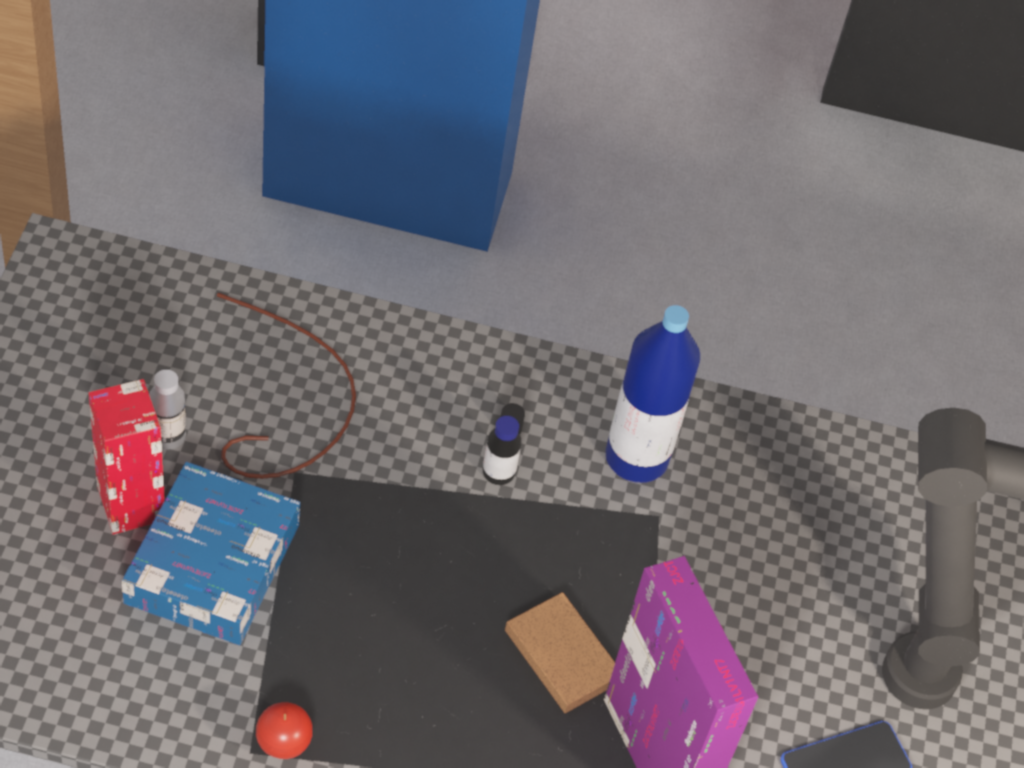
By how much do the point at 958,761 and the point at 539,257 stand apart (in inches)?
68.77

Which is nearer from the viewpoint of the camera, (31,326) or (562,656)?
(562,656)

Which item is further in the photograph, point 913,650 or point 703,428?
point 703,428

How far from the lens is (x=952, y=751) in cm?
262.9

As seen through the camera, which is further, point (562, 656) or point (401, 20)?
point (401, 20)

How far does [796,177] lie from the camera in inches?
170.55

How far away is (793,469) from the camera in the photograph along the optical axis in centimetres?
285.5

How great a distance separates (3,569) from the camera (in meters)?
2.634

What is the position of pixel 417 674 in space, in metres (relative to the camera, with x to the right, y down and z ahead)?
(-0.117, 0.360, 2.611)

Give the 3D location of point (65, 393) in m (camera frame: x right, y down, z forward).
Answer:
(-0.594, 0.013, 2.799)

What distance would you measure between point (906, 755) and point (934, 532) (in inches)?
14.60

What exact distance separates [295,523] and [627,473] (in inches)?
17.68

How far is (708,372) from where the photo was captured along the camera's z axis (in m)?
4.012

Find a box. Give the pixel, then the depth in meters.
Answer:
(678,677), 2.351 meters

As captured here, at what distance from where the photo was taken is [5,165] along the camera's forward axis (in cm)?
353.7

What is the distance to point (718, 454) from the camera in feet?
9.371

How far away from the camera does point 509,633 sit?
8.700 ft

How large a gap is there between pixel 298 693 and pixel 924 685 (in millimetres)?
782
